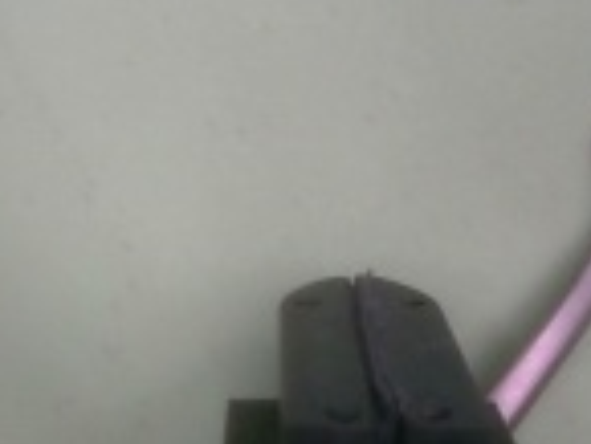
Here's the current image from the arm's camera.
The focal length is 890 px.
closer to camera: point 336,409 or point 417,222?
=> Point 336,409
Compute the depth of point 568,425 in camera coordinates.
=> Approx. 116 mm
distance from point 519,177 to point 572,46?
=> Approx. 20 mm
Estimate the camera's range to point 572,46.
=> Approx. 123 mm
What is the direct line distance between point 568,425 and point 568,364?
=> Approx. 8 mm
